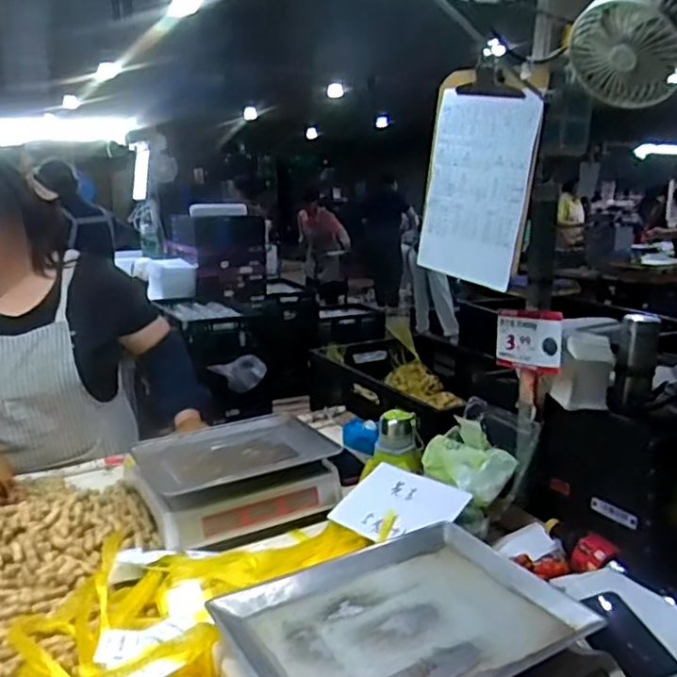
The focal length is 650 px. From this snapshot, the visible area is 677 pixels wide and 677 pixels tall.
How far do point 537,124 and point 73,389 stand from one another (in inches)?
37.15

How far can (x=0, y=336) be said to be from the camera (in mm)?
1245

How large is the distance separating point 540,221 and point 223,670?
0.760 m

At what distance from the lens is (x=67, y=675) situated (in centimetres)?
68.9

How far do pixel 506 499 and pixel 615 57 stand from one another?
649 mm

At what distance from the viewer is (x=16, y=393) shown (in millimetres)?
1199

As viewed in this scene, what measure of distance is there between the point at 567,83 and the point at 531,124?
0.223 ft

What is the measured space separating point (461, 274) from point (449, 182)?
0.490 feet

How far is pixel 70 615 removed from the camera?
84.3 cm

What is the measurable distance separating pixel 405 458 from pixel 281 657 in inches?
23.88

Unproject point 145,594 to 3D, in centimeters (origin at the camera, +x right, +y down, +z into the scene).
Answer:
(-25.5, 33.8, 85.7)

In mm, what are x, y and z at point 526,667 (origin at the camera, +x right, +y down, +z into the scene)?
(181, 317, 625)

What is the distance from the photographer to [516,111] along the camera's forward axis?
91.5cm

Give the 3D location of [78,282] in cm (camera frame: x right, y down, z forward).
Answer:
(-55.0, -11.9, 137.1)

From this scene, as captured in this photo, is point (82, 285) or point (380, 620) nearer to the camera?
point (380, 620)

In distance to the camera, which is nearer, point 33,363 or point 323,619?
point 323,619

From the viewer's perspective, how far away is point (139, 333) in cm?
141.8

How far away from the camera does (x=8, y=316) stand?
48.98 inches

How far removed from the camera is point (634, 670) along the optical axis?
0.709 metres

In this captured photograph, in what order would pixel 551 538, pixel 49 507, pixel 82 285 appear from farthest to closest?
1. pixel 82 285
2. pixel 49 507
3. pixel 551 538

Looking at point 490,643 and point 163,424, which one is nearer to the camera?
point 490,643

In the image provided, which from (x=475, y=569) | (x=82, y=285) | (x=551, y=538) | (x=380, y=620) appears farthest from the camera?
(x=82, y=285)

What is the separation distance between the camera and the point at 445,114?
3.380 feet
